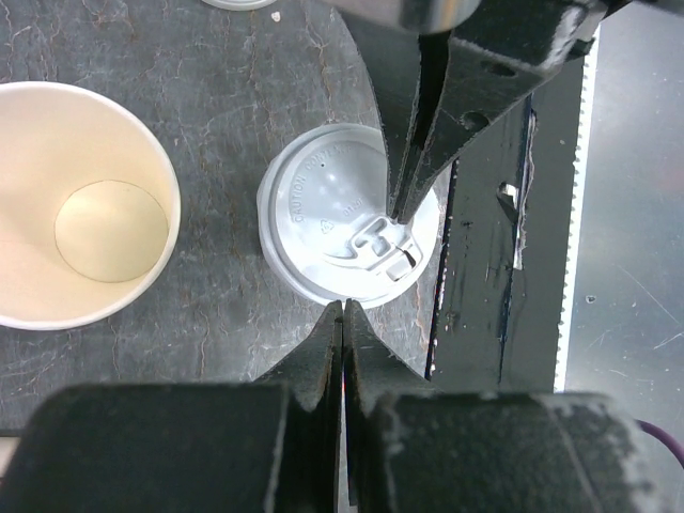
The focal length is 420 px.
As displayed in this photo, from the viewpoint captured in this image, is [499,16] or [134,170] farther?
[134,170]

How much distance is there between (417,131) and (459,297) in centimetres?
20.9

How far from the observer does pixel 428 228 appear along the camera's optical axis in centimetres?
20.1

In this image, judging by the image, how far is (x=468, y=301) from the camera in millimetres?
325

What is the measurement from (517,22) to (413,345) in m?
0.26

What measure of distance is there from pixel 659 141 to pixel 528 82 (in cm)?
40.5

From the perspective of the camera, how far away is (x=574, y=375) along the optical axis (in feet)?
1.16

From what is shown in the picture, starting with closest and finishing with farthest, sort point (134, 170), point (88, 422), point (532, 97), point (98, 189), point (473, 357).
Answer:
point (88, 422), point (134, 170), point (98, 189), point (473, 357), point (532, 97)

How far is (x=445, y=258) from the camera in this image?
0.32 meters

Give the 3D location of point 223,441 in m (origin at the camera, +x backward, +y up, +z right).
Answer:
(-0.031, -0.014, -0.009)

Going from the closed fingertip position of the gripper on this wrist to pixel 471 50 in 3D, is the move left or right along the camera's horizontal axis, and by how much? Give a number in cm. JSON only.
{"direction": "right", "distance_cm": 2.6}

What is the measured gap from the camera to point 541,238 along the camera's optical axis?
1.136 feet

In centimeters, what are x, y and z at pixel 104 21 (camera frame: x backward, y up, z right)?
(-25.4, 14.5, -15.0)

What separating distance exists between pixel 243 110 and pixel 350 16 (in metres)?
0.20

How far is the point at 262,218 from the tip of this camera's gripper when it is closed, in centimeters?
6.2

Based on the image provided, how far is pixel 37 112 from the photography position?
0.524 ft

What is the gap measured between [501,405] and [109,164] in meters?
0.24

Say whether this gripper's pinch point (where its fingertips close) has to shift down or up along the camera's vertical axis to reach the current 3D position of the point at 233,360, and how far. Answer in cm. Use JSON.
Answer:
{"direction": "down", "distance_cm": 4.8}

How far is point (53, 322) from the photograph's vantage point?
14.8cm

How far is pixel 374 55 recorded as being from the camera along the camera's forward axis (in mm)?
110

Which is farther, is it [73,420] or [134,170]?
[134,170]

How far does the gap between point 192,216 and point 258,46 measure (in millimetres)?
124

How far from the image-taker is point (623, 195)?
376 mm

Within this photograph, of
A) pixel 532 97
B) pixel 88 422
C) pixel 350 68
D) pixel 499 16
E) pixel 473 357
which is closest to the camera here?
pixel 88 422

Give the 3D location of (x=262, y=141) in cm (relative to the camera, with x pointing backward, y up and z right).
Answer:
(-28.2, 7.8, -5.8)

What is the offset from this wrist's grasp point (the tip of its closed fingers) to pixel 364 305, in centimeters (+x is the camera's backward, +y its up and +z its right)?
(-4.9, -0.4, 1.0)

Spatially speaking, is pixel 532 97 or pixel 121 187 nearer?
pixel 121 187
